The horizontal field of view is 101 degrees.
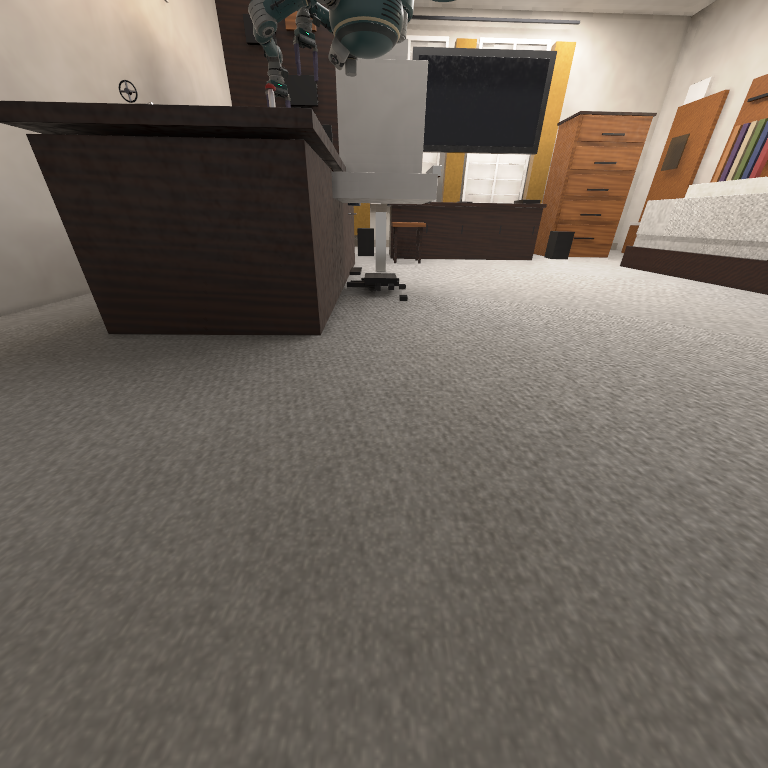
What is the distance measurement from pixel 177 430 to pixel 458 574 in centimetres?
68.4

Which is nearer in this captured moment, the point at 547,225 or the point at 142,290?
the point at 142,290

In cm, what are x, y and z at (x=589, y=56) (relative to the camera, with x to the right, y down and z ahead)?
(301.4, -480.3, 459.0)

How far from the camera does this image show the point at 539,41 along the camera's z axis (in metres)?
4.42

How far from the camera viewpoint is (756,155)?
11.675ft

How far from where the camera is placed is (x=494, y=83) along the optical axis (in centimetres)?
330.6

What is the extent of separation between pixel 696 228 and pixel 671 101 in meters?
3.80

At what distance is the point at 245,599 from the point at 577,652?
0.42 m

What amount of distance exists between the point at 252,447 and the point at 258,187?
93.6 cm

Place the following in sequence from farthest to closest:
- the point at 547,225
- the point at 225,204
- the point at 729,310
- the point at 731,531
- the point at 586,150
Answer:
the point at 547,225
the point at 586,150
the point at 729,310
the point at 225,204
the point at 731,531

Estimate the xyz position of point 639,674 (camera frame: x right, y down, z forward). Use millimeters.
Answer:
(288, 327, 353)

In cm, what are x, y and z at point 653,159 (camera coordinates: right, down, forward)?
(433.0, -360.7, 502.8)

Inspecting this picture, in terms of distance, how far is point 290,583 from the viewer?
1.428ft

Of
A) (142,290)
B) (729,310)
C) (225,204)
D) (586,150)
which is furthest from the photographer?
(586,150)

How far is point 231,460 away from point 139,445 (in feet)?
0.74

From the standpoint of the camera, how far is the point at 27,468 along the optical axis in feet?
2.05

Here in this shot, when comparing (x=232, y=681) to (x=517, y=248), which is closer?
(x=232, y=681)

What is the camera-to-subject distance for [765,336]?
56.28 inches

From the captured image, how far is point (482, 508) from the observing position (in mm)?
553

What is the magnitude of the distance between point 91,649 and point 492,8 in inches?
276.73

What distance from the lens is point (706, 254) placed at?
2.70 metres

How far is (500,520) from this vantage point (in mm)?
532

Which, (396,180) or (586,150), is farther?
(586,150)
